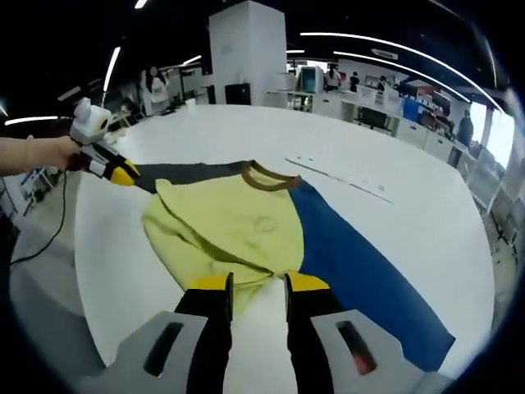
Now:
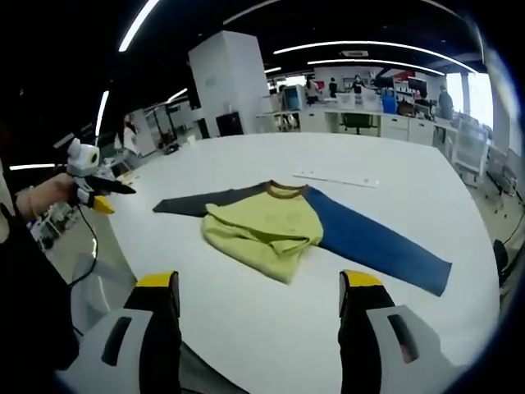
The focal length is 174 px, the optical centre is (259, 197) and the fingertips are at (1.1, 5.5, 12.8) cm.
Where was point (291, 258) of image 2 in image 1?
[238, 296]
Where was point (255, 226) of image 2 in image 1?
[200, 228]
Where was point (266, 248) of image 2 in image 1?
[206, 266]
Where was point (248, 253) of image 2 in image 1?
[181, 266]
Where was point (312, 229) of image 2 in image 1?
[287, 251]
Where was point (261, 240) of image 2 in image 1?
[205, 250]
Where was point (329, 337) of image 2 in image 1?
out of view
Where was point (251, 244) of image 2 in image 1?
[191, 252]
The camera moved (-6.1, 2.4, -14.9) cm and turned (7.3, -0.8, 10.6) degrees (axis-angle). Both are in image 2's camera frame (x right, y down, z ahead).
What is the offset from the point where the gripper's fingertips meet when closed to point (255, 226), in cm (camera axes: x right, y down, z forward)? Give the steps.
Match in image 1: (200, 228)
Lens distortion: small
Without the rotation = (200, 228) rotated by (-7.3, 0.8, -10.6) degrees = (210, 262)
Shift in x = 210 - 255 = -45 px
Pixels from centre = 210 - 259 = -49 px
Depth = (focal length · move right - pixels from centre · move ahead) / shift = (174 · (-6.1) - (-49) · (-14.9)) / (-45) = (-1061.4 - 730.1) / (-45) = -1791.5 / (-45) = 39.8 cm
Right of the camera ≈ -0.8 cm
Down from the camera ≈ 6.8 cm
Offset = (right, down, depth) - fingertips = (-0.8, 6.8, 39.8) - (1.1, 5.5, 12.8) = (-1.9, 1.3, 27.0) cm
Between the fingers? no
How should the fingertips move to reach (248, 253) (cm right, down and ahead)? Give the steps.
Match in image 1: (181, 266)
Lens distortion: too large to triangulate
Depth by eye ≈ 34.7 cm
Right of the camera ≈ -2.1 cm
Down from the camera ≈ 11.5 cm
Offset = (right, down, depth) - fingertips = (-2.1, 11.5, 34.7) - (1.1, 5.5, 12.8) = (-3.2, 6.0, 21.9) cm
Between the fingers? no
